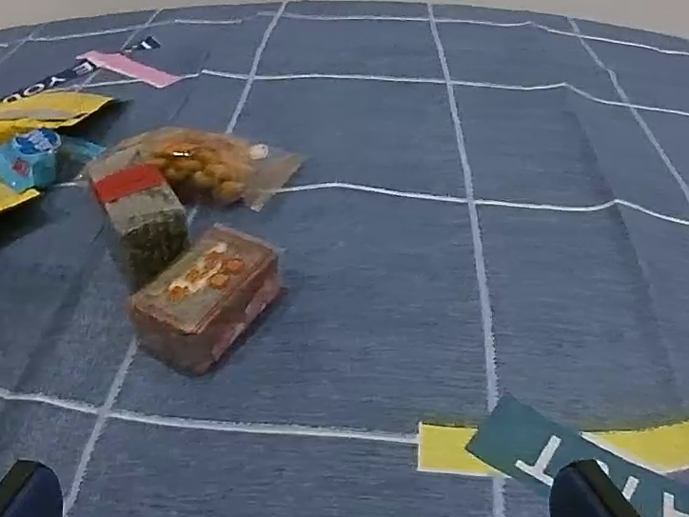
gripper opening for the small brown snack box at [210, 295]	3.4 centimetres
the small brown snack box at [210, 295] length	5.6 centimetres
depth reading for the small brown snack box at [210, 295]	19.2 centimetres
